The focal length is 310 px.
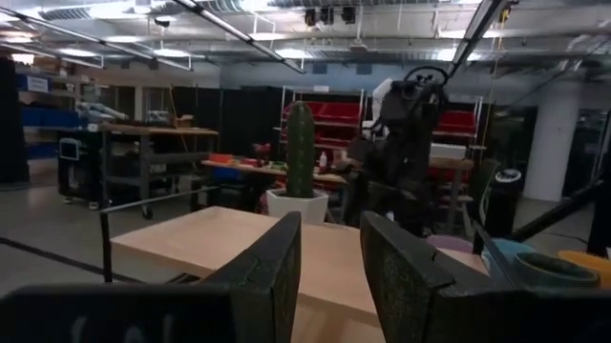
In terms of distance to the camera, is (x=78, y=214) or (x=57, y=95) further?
(x=57, y=95)

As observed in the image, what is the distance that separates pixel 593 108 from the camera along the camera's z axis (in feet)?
12.897

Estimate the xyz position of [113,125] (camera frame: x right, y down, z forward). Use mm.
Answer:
(-2431, -619, 3833)

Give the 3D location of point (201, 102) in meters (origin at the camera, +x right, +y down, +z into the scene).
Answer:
(-1.568, -1.074, 4.576)

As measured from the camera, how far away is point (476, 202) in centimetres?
264.4

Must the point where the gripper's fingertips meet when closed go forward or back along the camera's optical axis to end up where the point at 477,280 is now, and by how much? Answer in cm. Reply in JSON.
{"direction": "back", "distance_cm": 4.9}

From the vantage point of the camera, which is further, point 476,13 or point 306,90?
point 306,90

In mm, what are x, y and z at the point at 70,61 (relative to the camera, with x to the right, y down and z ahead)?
(-3744, -1789, 4819)

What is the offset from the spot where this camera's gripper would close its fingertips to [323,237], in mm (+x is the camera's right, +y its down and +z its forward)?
(11, 65, 302)

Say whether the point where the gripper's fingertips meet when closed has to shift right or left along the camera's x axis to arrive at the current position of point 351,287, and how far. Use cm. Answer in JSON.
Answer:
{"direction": "right", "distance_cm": 3.1}

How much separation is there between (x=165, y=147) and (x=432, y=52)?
12.911 ft

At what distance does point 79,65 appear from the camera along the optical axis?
481.7cm

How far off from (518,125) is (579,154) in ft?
2.663

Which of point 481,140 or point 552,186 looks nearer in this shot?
point 481,140

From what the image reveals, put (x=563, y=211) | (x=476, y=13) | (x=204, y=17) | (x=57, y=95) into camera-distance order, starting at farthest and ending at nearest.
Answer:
(x=57, y=95) > (x=204, y=17) > (x=476, y=13) > (x=563, y=211)

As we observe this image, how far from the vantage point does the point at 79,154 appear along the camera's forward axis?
396.0 centimetres

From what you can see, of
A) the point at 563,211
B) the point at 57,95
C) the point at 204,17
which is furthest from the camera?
the point at 57,95

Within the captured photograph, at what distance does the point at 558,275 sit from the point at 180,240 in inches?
20.57

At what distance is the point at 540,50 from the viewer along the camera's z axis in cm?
381.3

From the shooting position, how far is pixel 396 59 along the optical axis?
4506 millimetres

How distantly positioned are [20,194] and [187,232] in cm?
507.0

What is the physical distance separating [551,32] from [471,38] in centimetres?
86.6

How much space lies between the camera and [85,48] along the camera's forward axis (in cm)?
483.0

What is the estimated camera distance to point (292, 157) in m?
0.722

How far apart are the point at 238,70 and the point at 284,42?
0.925m

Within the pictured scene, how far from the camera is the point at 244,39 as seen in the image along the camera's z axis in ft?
14.178

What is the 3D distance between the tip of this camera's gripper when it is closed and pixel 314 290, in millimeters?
182
